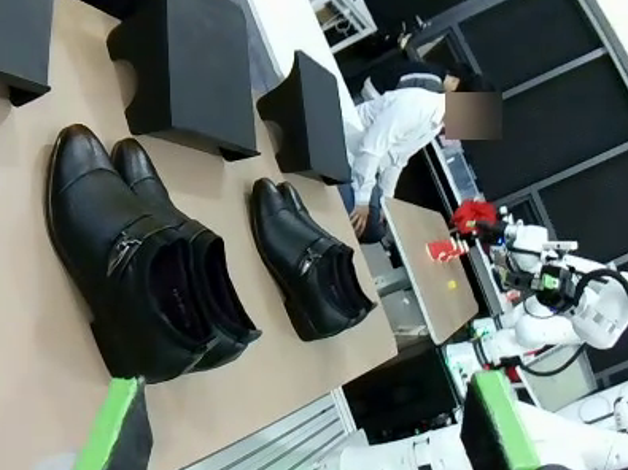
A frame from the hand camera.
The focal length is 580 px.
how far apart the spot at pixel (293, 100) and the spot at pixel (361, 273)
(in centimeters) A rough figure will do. 40 cm
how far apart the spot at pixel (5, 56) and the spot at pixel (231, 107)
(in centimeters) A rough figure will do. 39 cm
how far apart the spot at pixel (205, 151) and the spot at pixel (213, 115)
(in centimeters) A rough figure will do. 10 cm
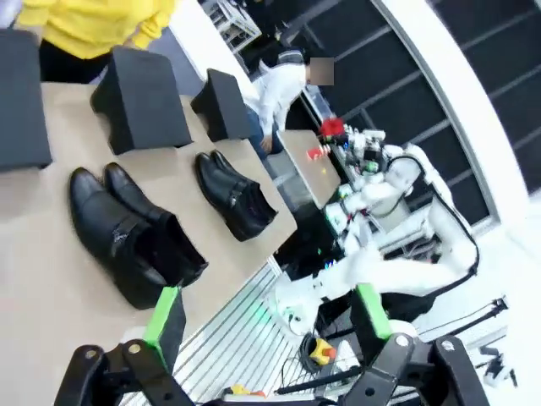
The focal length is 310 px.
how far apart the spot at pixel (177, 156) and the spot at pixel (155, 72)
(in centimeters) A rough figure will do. 23 cm
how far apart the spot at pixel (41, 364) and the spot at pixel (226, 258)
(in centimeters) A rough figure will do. 51 cm
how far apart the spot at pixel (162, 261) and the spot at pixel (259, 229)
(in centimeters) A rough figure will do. 36 cm
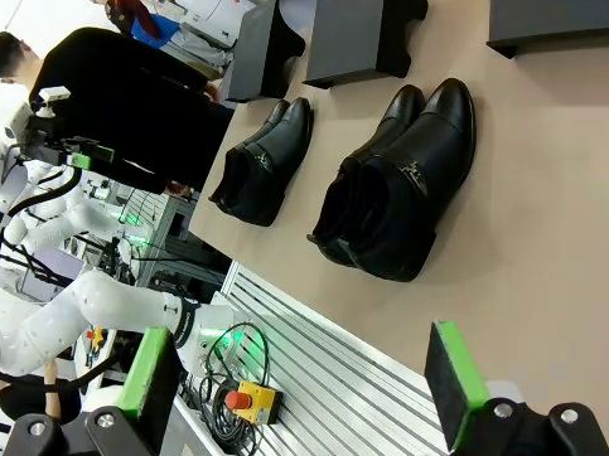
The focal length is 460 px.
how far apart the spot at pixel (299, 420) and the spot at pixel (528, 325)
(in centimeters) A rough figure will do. 56 cm
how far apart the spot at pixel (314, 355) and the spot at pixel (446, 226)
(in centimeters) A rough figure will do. 44 cm
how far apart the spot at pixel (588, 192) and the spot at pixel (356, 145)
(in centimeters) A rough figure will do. 42 cm
